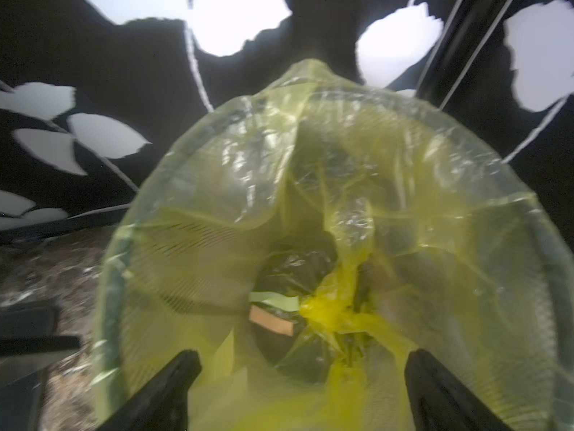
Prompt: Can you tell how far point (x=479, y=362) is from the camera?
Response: Approx. 5.9 inches

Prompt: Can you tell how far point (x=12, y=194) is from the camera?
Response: Approx. 15.7 inches

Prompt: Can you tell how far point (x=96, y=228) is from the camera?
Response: Approx. 17.7 inches

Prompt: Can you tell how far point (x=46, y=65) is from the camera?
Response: Approx. 10.0 inches

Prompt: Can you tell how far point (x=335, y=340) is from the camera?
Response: Approx. 13.0 inches

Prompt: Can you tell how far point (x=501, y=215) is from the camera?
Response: Approx. 5.6 inches

